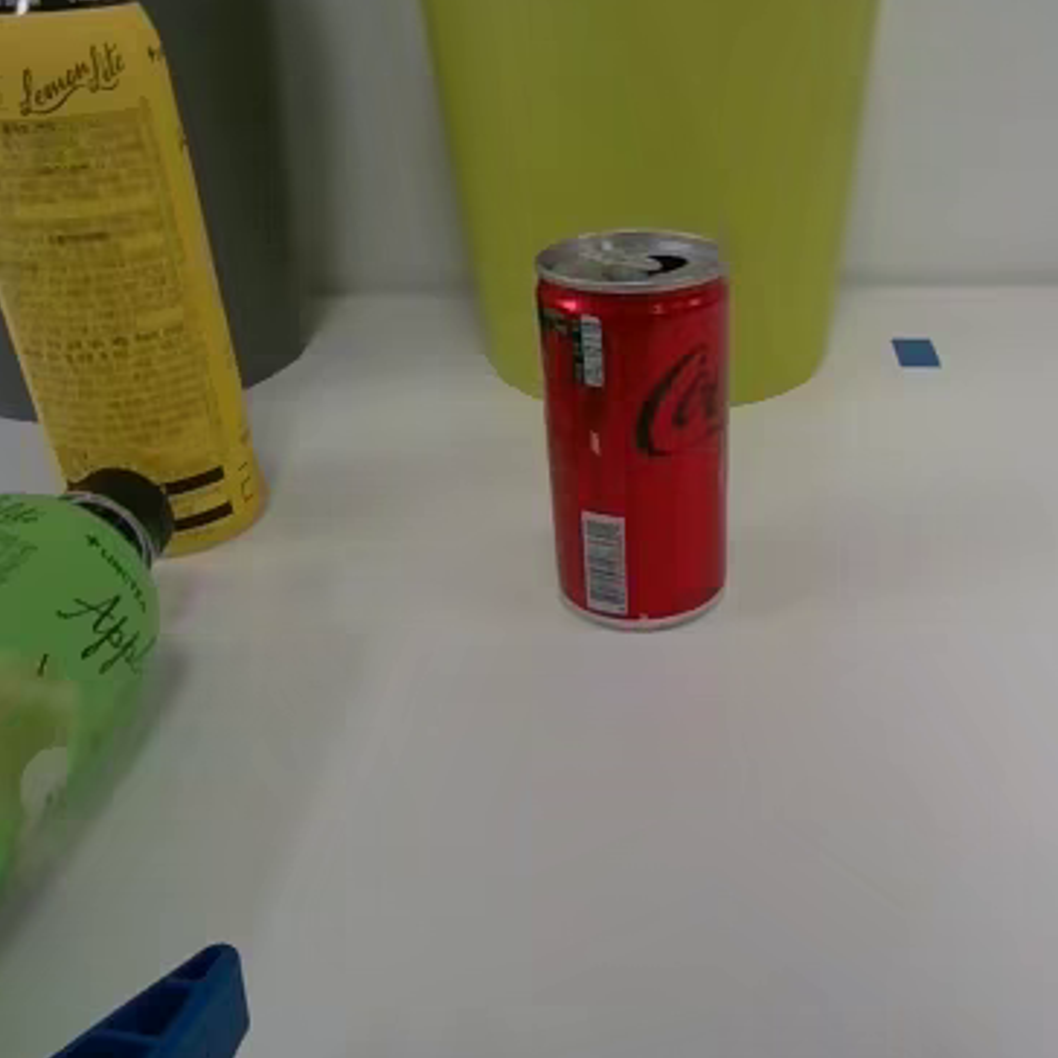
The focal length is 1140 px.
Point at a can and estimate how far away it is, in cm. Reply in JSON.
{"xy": [637, 425], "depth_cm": 30.1}
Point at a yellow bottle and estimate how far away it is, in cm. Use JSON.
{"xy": [106, 228], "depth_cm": 32.6}
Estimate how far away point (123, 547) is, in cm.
29.4
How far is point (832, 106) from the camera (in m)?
0.432
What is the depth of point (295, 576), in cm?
37.4
